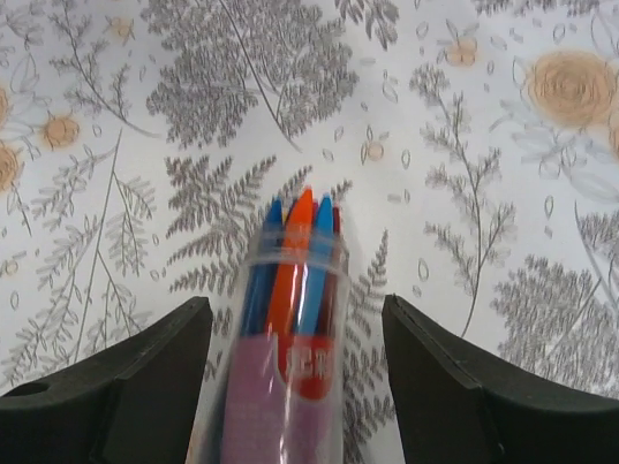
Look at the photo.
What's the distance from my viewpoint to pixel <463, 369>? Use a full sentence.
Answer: The camera is separated from pixel <463, 369> by 8.5 cm.
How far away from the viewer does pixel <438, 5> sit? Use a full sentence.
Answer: From the viewpoint of this photo, pixel <438, 5> is 23.1 cm away.
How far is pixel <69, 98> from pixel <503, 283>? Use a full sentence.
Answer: In the real scene, pixel <69, 98> and pixel <503, 283> are separated by 23.2 cm, point to point.
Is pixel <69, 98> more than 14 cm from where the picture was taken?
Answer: yes
